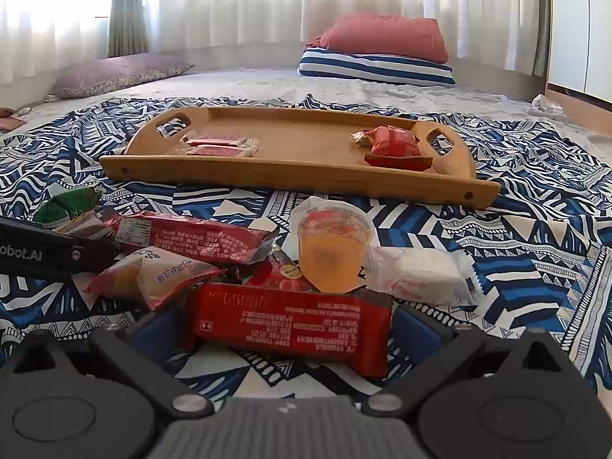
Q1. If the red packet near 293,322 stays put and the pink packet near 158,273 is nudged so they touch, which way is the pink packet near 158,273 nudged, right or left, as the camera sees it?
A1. right

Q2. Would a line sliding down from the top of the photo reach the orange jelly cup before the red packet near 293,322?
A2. yes

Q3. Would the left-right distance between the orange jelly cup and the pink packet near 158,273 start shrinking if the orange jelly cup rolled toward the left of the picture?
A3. yes

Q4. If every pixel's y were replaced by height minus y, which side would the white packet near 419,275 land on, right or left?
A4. right

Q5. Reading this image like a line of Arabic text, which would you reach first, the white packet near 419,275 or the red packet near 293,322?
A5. the white packet

